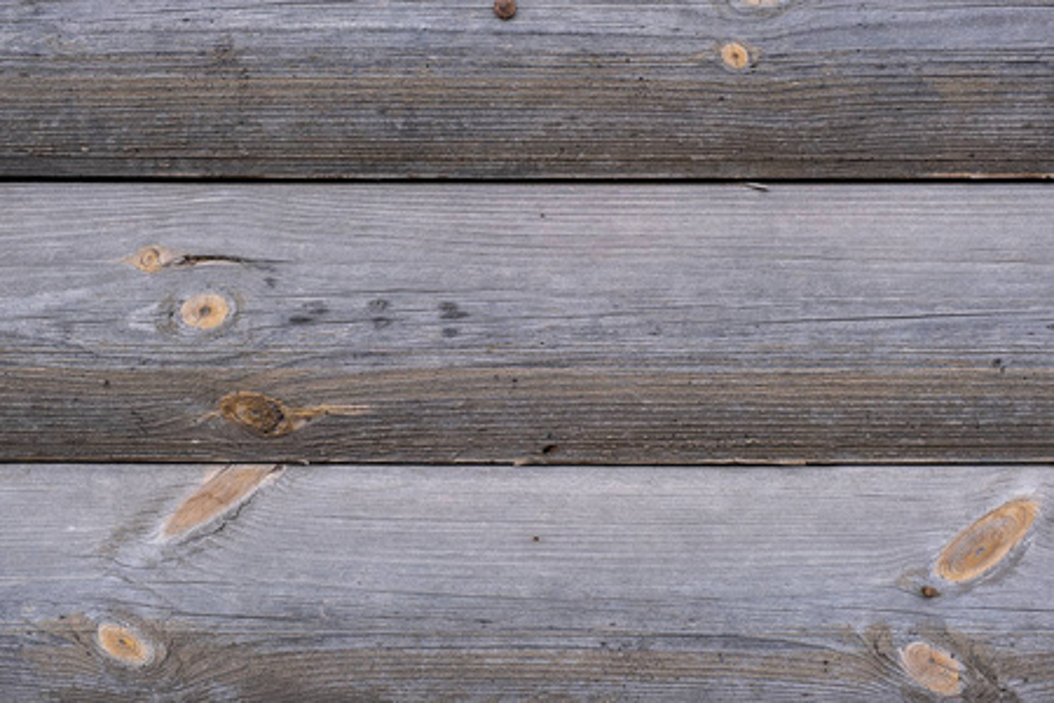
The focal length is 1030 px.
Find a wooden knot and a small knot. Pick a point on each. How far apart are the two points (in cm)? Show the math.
Wooden knot: pixel (275, 413), depth ≈ 51.8 cm
Small knot: pixel (987, 542), depth ≈ 51.7 cm
Offset in the image plane ≈ 36.3 cm
Depth offset = 51.8 - 51.7 = 0.1 cm
Straight-line distance = √(offset in the image plane² + depth offset²) = √(36.3² + 0.1²) = 36.3 cm
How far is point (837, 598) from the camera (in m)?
0.524
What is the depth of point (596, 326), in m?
0.513
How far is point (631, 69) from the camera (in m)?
0.511
